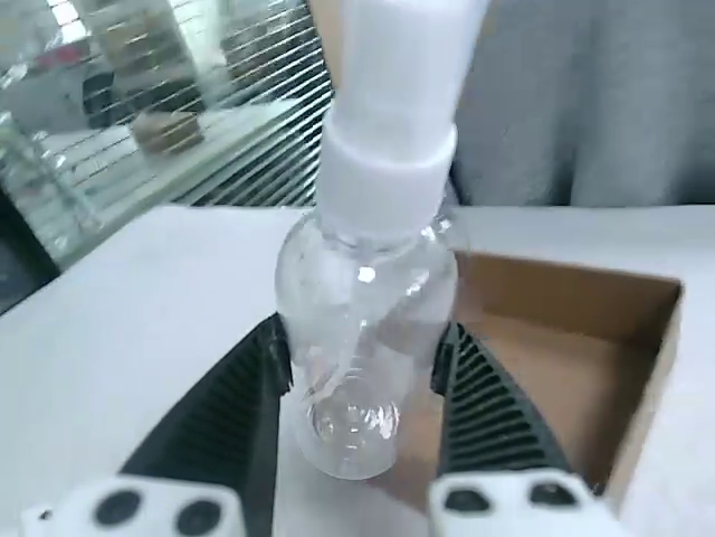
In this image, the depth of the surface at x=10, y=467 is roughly 367 mm.
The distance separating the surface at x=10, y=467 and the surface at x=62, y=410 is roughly 55 mm.
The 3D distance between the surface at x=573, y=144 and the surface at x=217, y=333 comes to 357 mm.
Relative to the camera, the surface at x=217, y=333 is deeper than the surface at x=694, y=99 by 71 mm.
